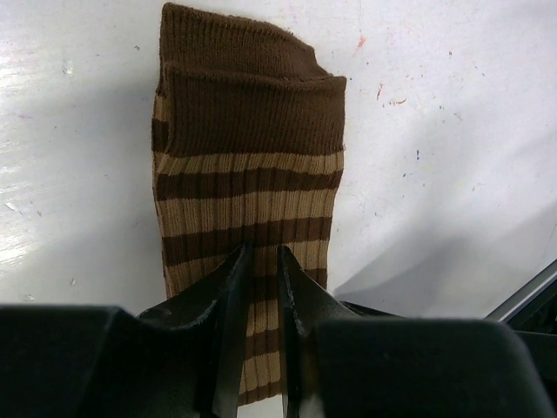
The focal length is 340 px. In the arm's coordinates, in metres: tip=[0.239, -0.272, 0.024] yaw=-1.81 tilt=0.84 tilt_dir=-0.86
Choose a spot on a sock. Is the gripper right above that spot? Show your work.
Sock: pixel (248, 115)
Going straight down, the gripper lands at: (263, 251)
Error right in the image: about -0.011 m
Error up in the image: about 0.057 m
Image right, in the arm's axes = (cos(yaw), sin(yaw)) = (cos(-1.81), sin(-1.81)) = (-0.237, -0.972)
Image up, in the arm's axes = (-sin(yaw), cos(yaw)) = (0.972, -0.237)
Move = error right * image right + error up * image up = -0.011 * (-0.237, -0.972) + 0.057 * (0.972, -0.237) = (0.058, -0.003) m
Goal = tip + move = (0.239, -0.272) + (0.058, -0.003) = (0.297, -0.275) m
Length of the move = sqrt(0.058^2 + (-0.003)^2) = 0.058 m
Lined up (within 0.02 m)? 0.058 >= 0.02, so no
